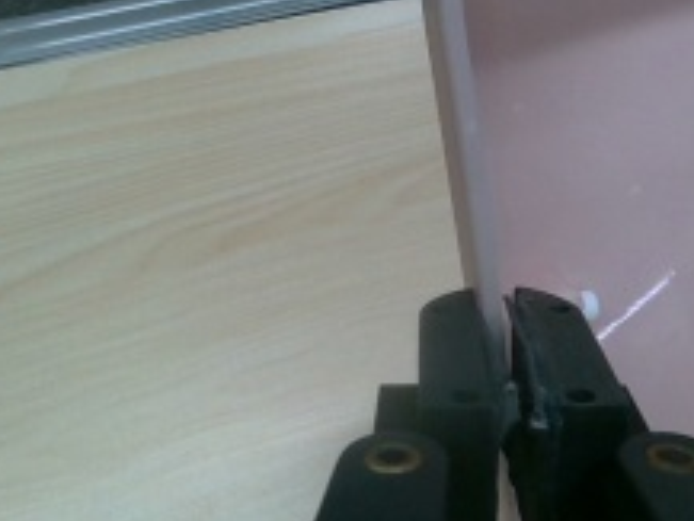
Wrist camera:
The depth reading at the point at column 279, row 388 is 286 mm.
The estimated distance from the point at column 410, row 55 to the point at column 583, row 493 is 303 mm.
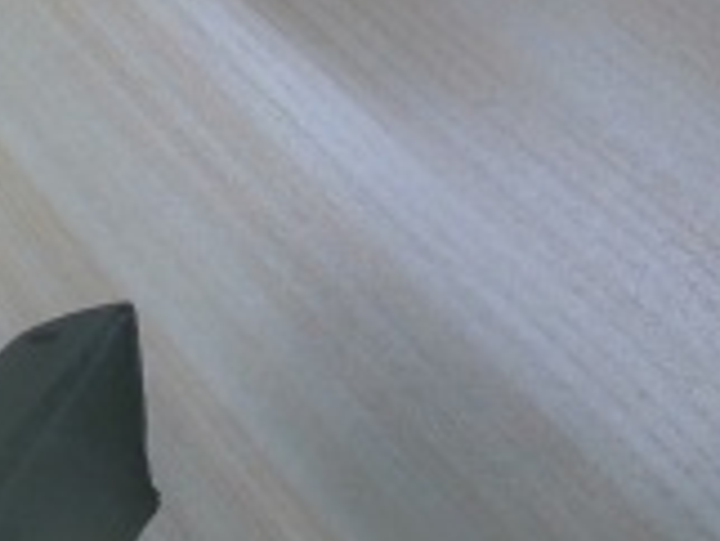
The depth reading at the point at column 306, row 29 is 137 mm.
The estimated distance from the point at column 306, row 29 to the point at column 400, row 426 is 58 mm.
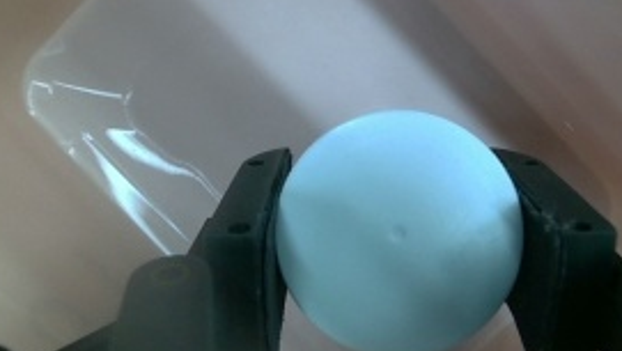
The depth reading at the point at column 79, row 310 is 215 mm.
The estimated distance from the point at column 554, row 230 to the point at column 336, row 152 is 37 mm.
